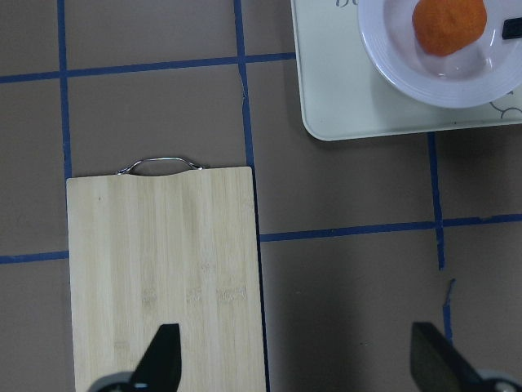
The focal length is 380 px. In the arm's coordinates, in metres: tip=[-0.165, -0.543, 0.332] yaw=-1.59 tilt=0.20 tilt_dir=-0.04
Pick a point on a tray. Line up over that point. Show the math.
Tray: at (348, 102)
Going straight down, the gripper lands at: (274, 262)
Gap right in the picture ~ 0.103 m
Gap up in the picture ~ 0.209 m
Picture right, in the arm's axes = (cos(yaw), sin(yaw)) = (cos(-1.59), sin(-1.59)) = (-0.019, -1.000)
Picture up, in the arm's axes = (-sin(yaw), cos(yaw)) = (1.000, -0.019)
Move = gap right * picture right + gap up * picture up = 0.103 * (-0.019, -1.000) + 0.209 * (1.000, -0.019) = (0.207, -0.107) m
Goal = tip + move = (-0.165, -0.543) + (0.207, -0.107) = (0.042, -0.650) m
Distance to move = sqrt(0.207**2 + (-0.107)**2) = 0.233 m
Lined up before the move (within 0.02 m)? 0.233 >= 0.02, so no
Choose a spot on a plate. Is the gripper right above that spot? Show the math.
Plate: at (468, 77)
Going straight down, the gripper lands at: (274, 262)
Gap right in the picture ~ 0.227 m
Gap up in the picture ~ 0.213 m
Picture right, in the arm's axes = (cos(yaw), sin(yaw)) = (cos(-1.59), sin(-1.59)) = (-0.019, -1.000)
Picture up, in the arm's axes = (-sin(yaw), cos(yaw)) = (1.000, -0.019)
Move = gap right * picture right + gap up * picture up = 0.227 * (-0.019, -1.000) + 0.213 * (1.000, -0.019) = (0.209, -0.231) m
Goal = tip + move = (-0.165, -0.543) + (0.209, -0.231) = (0.044, -0.774) m
Distance to move = sqrt(0.209**2 + (-0.231)**2) = 0.312 m
Lined up (within 0.02 m)? 0.312 >= 0.02, so no
